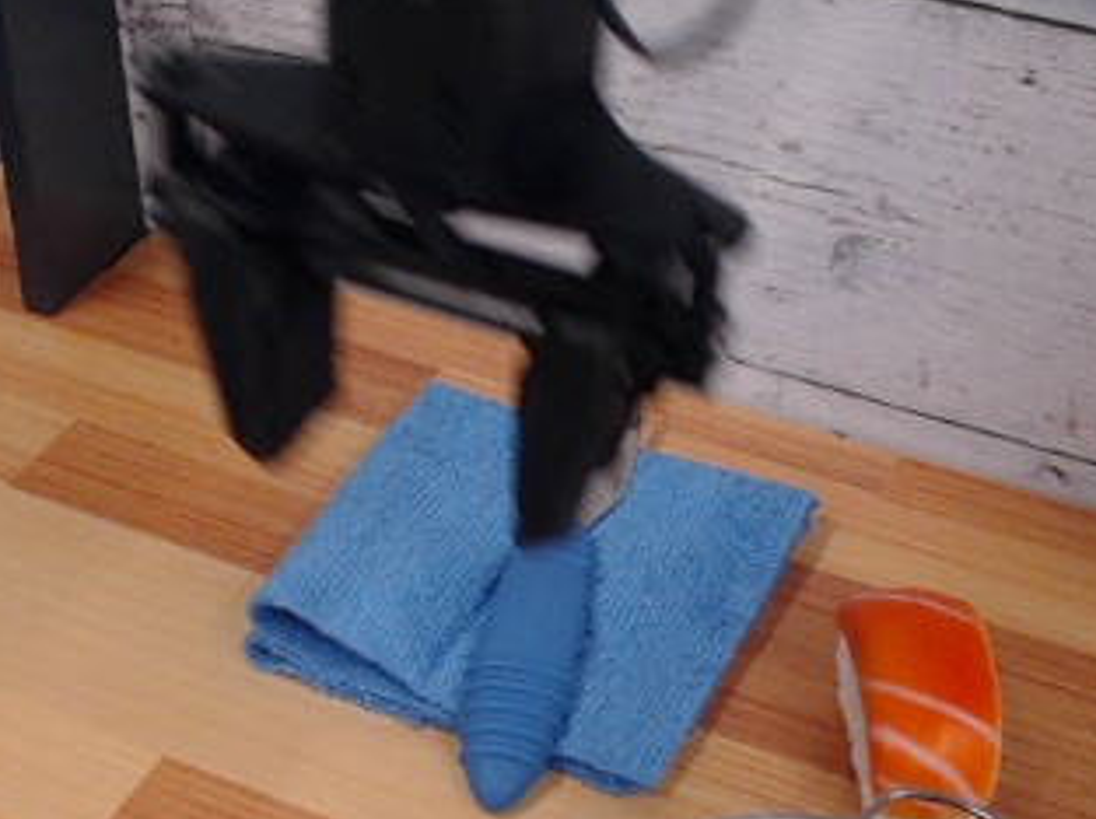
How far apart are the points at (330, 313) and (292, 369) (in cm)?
1.5
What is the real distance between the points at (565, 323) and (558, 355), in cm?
0.5
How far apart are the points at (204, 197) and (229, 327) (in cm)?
2.2
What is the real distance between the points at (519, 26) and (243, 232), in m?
0.061
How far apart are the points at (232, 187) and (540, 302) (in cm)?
5.5
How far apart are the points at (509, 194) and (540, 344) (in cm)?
2.3
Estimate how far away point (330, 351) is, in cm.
38.7
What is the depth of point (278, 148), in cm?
33.4
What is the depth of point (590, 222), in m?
0.321
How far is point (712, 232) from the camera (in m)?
0.321
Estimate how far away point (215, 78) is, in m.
0.344
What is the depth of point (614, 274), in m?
0.331
